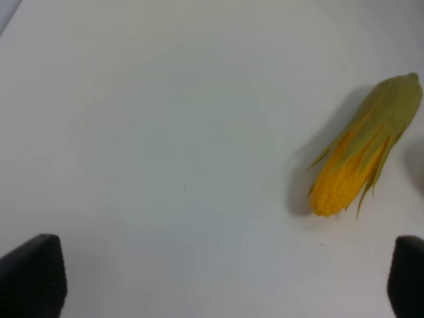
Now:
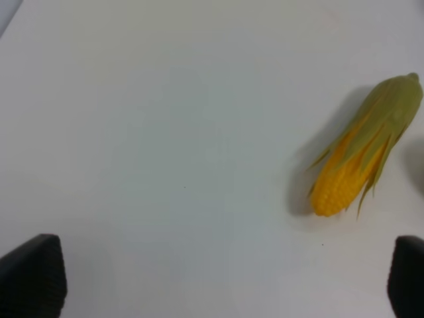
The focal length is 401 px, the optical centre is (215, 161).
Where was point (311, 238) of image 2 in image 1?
[311, 238]
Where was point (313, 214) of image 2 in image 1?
[313, 214]
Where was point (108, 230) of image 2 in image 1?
[108, 231]
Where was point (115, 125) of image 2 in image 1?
[115, 125]
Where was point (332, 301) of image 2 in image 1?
[332, 301]
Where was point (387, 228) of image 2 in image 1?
[387, 228]
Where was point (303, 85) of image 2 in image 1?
[303, 85]
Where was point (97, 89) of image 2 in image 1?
[97, 89]
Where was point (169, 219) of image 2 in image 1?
[168, 219]
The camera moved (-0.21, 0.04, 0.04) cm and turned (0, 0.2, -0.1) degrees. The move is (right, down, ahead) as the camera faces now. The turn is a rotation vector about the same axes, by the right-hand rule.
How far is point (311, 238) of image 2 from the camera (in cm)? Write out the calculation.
In image 1: (311, 238)
Lens distortion: small
Corrected for the turn = (311, 238) rotated by (0, -0.2, 0.1) degrees = (309, 238)
Shift in x = 309 - 311 = -2 px, too small to triangulate
Depth ≈ 38.6 cm
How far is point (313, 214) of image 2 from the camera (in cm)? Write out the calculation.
In image 1: (313, 214)
Lens distortion: small
Corrected for the turn = (313, 214) rotated by (0, -0.2, 0.1) degrees = (311, 214)
Shift in x = 311 - 313 = -2 px, too small to triangulate
Depth ≈ 39.9 cm
